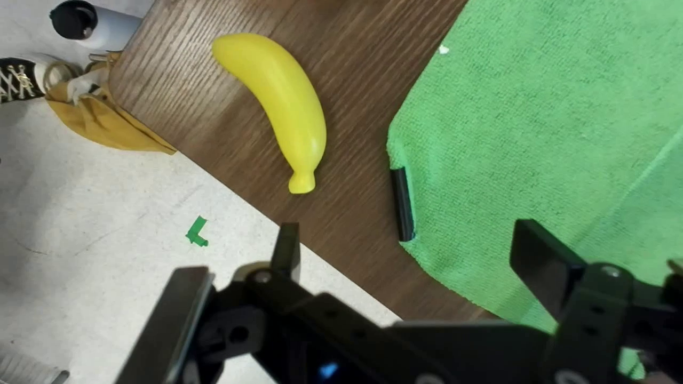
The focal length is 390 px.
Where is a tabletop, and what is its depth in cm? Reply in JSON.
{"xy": [358, 160], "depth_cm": 24.6}
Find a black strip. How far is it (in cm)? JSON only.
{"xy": [403, 206], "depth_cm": 24.8}
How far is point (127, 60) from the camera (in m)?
0.23
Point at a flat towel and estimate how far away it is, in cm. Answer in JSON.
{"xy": [538, 122], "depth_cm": 22.9}
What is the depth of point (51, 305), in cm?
107.6
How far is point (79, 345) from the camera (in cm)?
111.5
